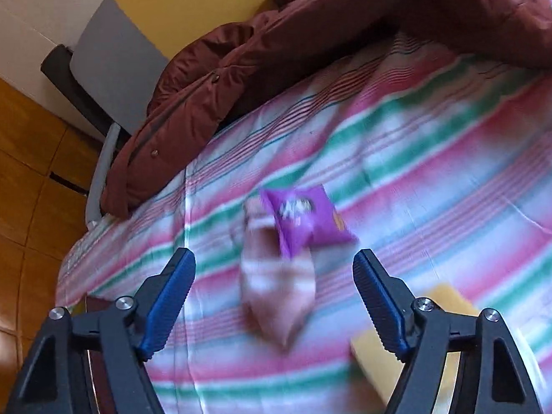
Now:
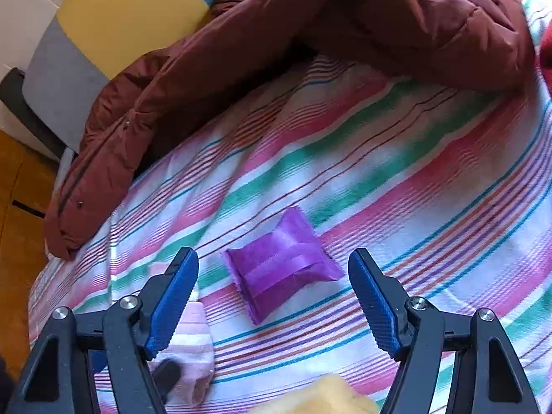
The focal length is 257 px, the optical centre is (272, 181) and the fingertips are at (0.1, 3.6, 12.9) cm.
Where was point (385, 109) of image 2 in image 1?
[457, 75]
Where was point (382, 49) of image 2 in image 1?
[455, 29]
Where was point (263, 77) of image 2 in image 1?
[347, 50]
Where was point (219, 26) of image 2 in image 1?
out of view
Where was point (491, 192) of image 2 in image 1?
[540, 139]
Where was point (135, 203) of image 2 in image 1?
[216, 154]
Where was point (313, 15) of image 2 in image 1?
out of view
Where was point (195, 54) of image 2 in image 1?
[302, 16]
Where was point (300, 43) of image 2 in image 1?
[383, 22]
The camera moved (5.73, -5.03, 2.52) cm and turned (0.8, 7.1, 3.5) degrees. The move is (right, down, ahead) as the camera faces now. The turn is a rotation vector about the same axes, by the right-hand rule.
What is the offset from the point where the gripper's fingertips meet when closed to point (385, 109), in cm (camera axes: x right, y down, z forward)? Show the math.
Same point in image 1: (457, 75)
Lens distortion: too large to triangulate
Depth ~ 17.0 cm
Right of the camera ~ 8.3 cm
Down from the camera ~ -5.3 cm
From the fingertips = (right, down, depth) - fingertips = (8.3, -5.3, 17.0) - (0.1, 3.6, 12.9) = (8.2, -8.9, 4.1) cm
Between the fingers? no
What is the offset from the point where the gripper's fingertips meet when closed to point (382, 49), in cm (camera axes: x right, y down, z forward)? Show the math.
Same point in image 1: (455, 29)
Lens distortion: too large to triangulate
Depth ~ 14.7 cm
Right of the camera ~ 7.5 cm
Down from the camera ~ -9.0 cm
From the fingertips = (right, down, depth) - fingertips = (7.5, -9.0, 14.7) - (0.1, 3.6, 12.9) = (7.4, -12.6, 1.8) cm
Between the fingers? no
